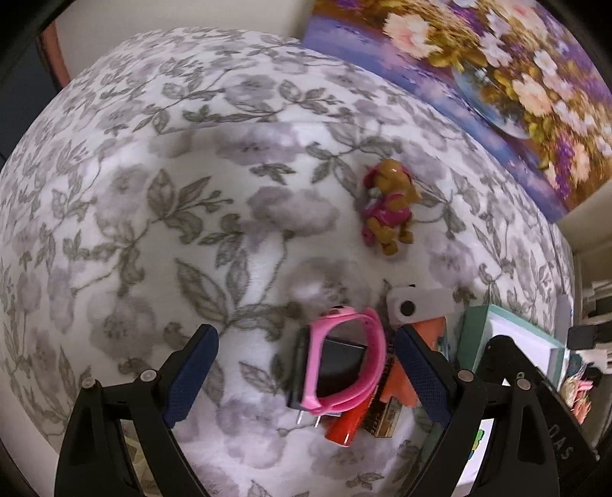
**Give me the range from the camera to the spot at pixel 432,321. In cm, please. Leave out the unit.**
13.3

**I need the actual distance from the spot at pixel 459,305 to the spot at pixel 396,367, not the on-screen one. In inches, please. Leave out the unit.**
4.4

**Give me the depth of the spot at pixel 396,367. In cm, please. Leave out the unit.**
13.1

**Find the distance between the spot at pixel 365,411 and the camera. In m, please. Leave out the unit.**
0.132

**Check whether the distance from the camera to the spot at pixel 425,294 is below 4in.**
No

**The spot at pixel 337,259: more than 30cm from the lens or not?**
No

